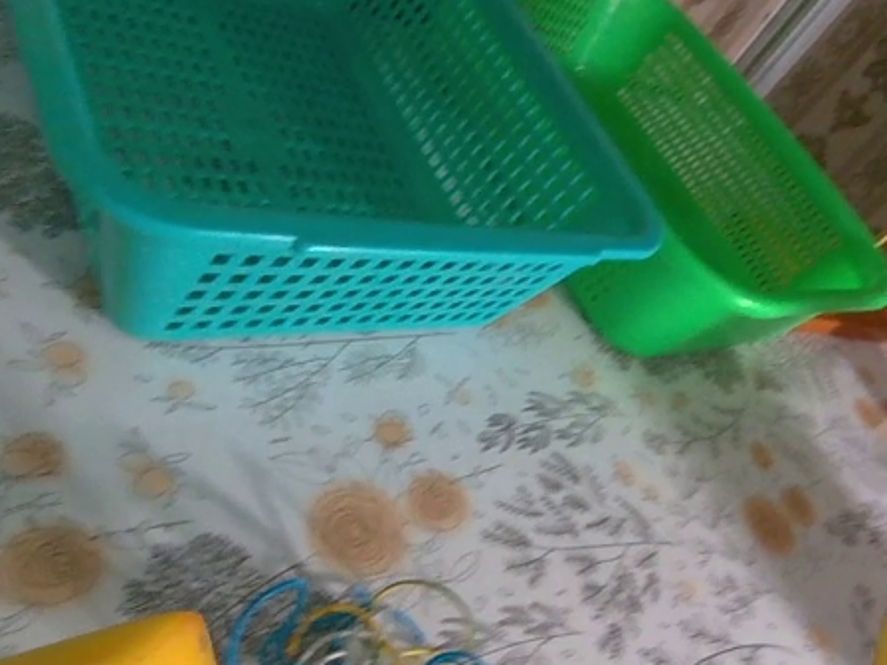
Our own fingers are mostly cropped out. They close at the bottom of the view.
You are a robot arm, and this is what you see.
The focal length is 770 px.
how much left or right till im lined up with the teal basket seen at (313, 129)
Answer:
Left by 12.8 centimeters.
How far is the teal basket seen at (313, 129) beyond where the jaws currently end, along the gripper axis?
Answer:
38.9 centimeters.
